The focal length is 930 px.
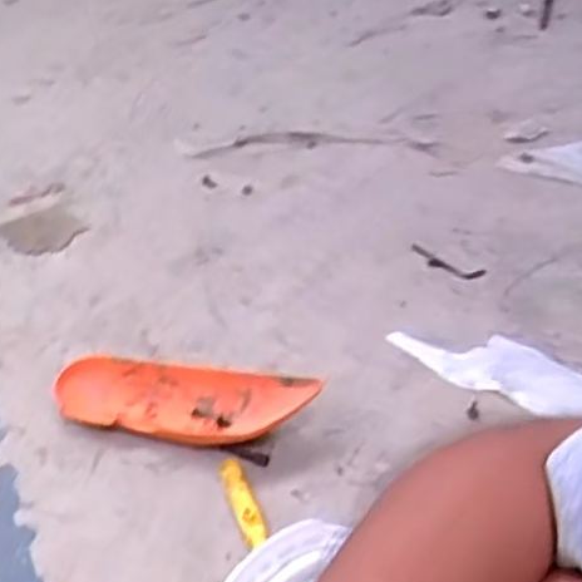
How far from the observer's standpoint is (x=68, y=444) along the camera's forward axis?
42.85 inches

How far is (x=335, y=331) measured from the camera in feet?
4.368

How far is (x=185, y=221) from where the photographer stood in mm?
1584

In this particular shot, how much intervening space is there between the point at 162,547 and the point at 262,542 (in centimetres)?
11.1

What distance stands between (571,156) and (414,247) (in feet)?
1.542

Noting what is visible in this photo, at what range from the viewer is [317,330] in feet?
4.356

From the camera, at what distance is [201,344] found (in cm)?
130.1

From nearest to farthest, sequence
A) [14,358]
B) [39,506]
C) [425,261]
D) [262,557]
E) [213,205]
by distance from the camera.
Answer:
1. [262,557]
2. [39,506]
3. [14,358]
4. [425,261]
5. [213,205]

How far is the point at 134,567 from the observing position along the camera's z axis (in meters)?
0.930

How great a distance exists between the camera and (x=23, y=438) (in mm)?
1099

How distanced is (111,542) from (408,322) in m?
0.550

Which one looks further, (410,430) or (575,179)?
(575,179)

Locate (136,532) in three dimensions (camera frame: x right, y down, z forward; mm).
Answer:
(-166, 260, 973)

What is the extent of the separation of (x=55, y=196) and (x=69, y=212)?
5.8 cm

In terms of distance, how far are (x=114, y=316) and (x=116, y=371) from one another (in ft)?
0.601

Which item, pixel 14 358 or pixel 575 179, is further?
pixel 575 179

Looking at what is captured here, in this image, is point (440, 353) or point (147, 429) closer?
point (147, 429)

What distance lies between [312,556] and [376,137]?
1.158 m

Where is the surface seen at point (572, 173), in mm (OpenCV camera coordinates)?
(496, -203, 1758)

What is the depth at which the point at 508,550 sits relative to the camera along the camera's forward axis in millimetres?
355

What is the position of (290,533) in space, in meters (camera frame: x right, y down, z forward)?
(0.000, 0.243, 0.920)

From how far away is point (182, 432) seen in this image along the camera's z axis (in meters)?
1.107

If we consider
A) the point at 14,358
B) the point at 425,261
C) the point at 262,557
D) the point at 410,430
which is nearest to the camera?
the point at 262,557
